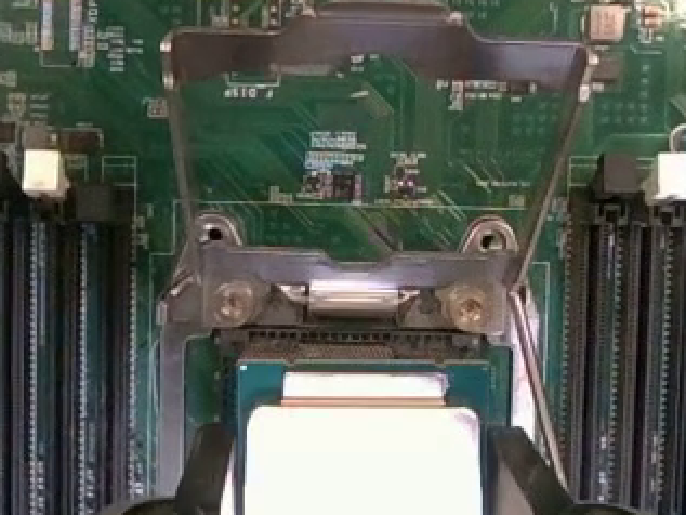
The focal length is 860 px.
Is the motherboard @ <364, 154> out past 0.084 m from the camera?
Yep.
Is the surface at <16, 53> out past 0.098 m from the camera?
Yep.
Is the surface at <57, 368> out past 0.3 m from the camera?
Nope.
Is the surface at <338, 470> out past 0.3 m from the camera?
Nope.
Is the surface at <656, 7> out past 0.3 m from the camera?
Nope.
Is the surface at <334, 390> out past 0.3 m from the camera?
Nope.
